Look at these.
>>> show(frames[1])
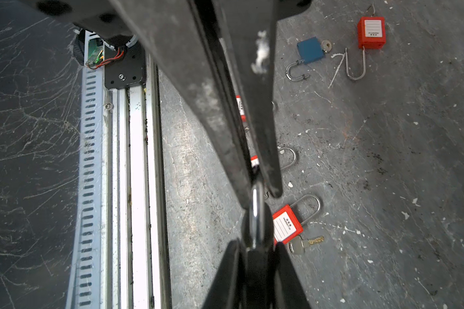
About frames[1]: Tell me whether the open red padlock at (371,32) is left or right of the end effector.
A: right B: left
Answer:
A
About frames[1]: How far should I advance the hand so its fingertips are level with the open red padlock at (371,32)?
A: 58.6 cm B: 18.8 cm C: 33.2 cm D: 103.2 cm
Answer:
C
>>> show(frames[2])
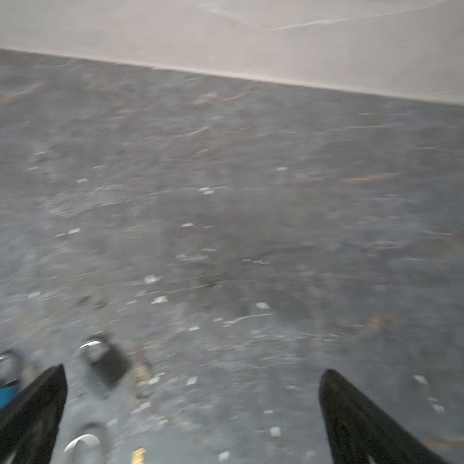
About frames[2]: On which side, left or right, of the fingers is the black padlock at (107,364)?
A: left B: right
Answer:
A
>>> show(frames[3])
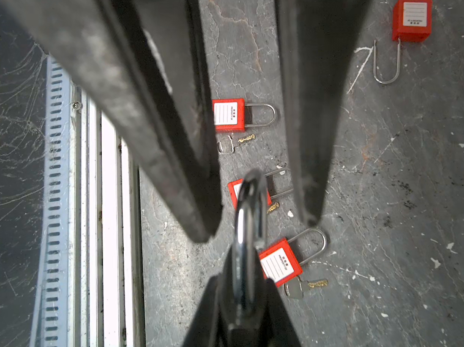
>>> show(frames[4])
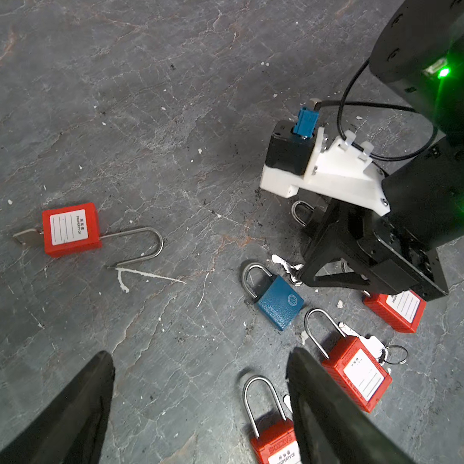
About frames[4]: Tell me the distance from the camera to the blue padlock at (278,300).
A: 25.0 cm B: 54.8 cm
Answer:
A
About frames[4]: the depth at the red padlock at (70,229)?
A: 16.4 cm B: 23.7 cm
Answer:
B
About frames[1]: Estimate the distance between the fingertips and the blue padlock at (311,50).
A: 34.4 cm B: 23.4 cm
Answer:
A
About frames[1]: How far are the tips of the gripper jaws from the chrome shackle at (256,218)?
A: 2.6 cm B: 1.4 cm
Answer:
A
